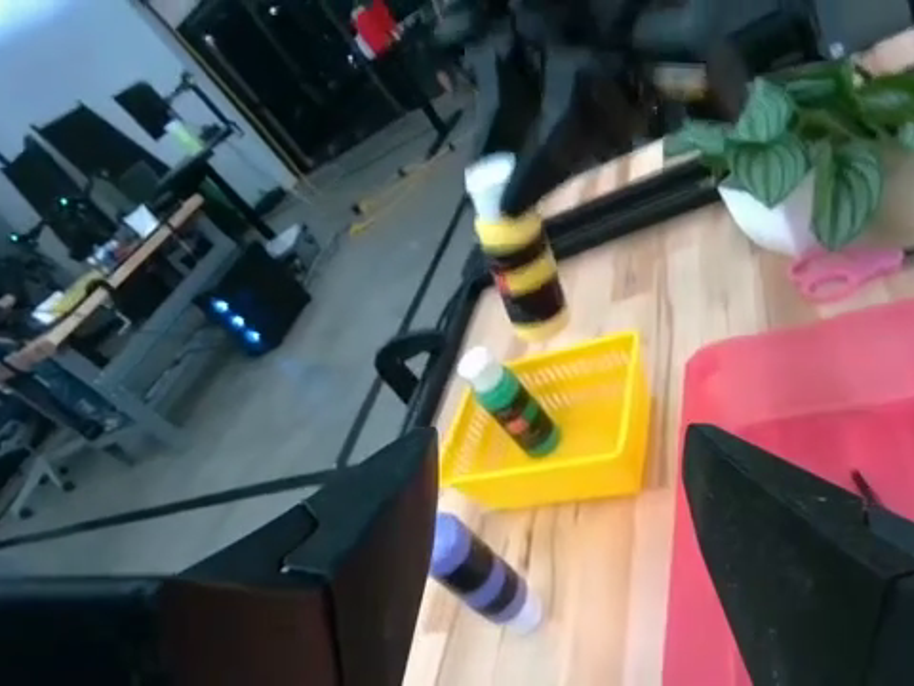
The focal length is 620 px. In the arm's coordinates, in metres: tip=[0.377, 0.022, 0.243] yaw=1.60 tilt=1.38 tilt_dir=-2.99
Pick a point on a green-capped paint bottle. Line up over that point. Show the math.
Green-capped paint bottle: at (499, 391)
Where the gripper would land: below the picture
Offset right in the picture ≈ -0.122 m
Offset up in the picture ≈ 0.278 m
Picture right, in the arm's axes = (cos(yaw), sin(yaw)) = (cos(1.60), sin(1.60)) = (-0.029, 1.000)
Picture up, in the arm's axes = (-sin(yaw), cos(yaw)) = (-1.000, -0.029)
Move = offset right × picture right + offset up × picture up = -0.122 × (-0.029, 1.000) + 0.278 × (-1.000, -0.029) = (-0.274, -0.130) m
Goal = tip + move = (0.377, 0.022) + (-0.274, -0.130) = (0.103, -0.108) m
Distance to move = √((-0.274)² + (-0.130)²) = 0.303 m
Lined up before the move (within 0.02 m)? 0.303 ≥ 0.02, so no
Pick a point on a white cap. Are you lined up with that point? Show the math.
White cap: at (486, 174)
Where the gripper would land: below the picture
Offset right in the picture ≈ -0.030 m
Offset up in the picture ≈ 0.217 m
Picture right, in the arm's axes = (cos(yaw), sin(yaw)) = (cos(1.60), sin(1.60)) = (-0.029, 1.000)
Picture up, in the arm's axes = (-sin(yaw), cos(yaw)) = (-1.000, -0.029)
Move = offset right × picture right + offset up × picture up = -0.030 × (-0.029, 1.000) + 0.217 × (-1.000, -0.029) = (-0.216, -0.036) m
Goal = tip + move = (0.377, 0.022) + (-0.216, -0.036) = (0.161, -0.014) m
Distance to move = √((-0.216)² + (-0.036)²) = 0.219 m
Lined up (within 0.02 m)? 0.219 ≥ 0.02, so no
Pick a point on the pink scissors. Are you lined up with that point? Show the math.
Pink scissors: at (829, 275)
Where the gripper would land: below the picture
Offset right in the picture ≈ 0.122 m
Offset up in the picture ≈ 0.330 m
Picture right, in the arm's axes = (cos(yaw), sin(yaw)) = (cos(1.60), sin(1.60)) = (-0.029, 1.000)
Picture up, in the arm's axes = (-sin(yaw), cos(yaw)) = (-1.000, -0.029)
Move = offset right × picture right + offset up × picture up = 0.122 × (-0.029, 1.000) + 0.330 × (-1.000, -0.029) = (-0.334, 0.112) m
Goal = tip + move = (0.377, 0.022) + (-0.334, 0.112) = (0.043, 0.134) m
Distance to move = √((-0.334)² + 0.112²) = 0.352 m
Lined up (within 0.02 m)? 0.352 ≥ 0.02, so no
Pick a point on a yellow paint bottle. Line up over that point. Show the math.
Yellow paint bottle: at (513, 237)
Where the gripper would land: below the picture
Offset right in the picture ≈ -0.033 m
Offset up in the picture ≈ 0.205 m
Picture right, in the arm's axes = (cos(yaw), sin(yaw)) = (cos(1.60), sin(1.60)) = (-0.029, 1.000)
Picture up, in the arm's axes = (-sin(yaw), cos(yaw)) = (-1.000, -0.029)
Move = offset right × picture right + offset up × picture up = -0.033 × (-0.029, 1.000) + 0.205 × (-1.000, -0.029) = (-0.204, -0.039) m
Goal = tip + move = (0.377, 0.022) + (-0.204, -0.039) = (0.173, -0.017) m
Distance to move = √((-0.204)² + (-0.039)²) = 0.208 m
Lined up before the move (within 0.02 m)? 0.208 ≥ 0.02, so no
